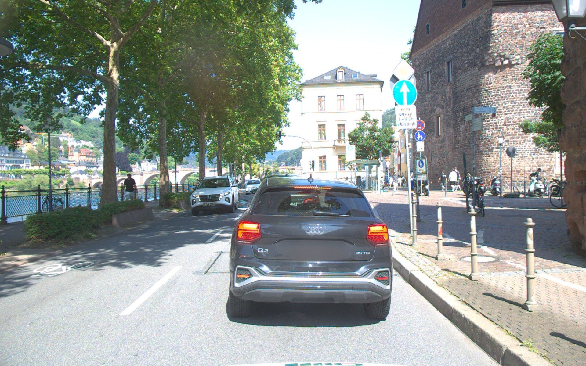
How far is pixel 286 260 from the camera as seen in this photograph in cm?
483

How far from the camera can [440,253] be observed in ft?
27.3

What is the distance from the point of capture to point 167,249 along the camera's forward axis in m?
10.8

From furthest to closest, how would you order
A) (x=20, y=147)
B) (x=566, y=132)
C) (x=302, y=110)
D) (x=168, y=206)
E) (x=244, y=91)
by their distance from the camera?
(x=302, y=110)
(x=244, y=91)
(x=168, y=206)
(x=20, y=147)
(x=566, y=132)

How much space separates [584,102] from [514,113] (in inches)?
1339

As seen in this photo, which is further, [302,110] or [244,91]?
[302,110]

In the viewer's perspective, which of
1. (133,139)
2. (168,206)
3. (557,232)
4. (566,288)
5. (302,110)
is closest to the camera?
(566,288)

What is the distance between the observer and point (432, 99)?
50192 mm

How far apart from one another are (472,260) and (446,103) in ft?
137

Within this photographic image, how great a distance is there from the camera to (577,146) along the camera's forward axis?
764 centimetres

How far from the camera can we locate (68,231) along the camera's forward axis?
12.7 m

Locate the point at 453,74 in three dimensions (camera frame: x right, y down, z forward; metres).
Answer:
(14.31, -9.27, 45.44)

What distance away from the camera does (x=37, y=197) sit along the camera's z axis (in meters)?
19.7

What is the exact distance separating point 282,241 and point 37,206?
17935 millimetres

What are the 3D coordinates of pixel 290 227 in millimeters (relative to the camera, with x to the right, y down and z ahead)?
(-70, 438, 4777)

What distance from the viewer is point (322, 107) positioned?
6927 cm

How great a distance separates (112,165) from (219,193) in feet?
16.3

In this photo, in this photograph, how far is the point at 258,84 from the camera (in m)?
33.7

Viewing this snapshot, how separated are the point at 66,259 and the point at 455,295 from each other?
26.6 feet

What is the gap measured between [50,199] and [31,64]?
507 centimetres

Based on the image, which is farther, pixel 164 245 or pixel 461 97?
pixel 461 97

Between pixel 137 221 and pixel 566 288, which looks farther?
pixel 137 221

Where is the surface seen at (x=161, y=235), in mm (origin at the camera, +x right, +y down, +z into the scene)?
(-3832, 1499, 13868)
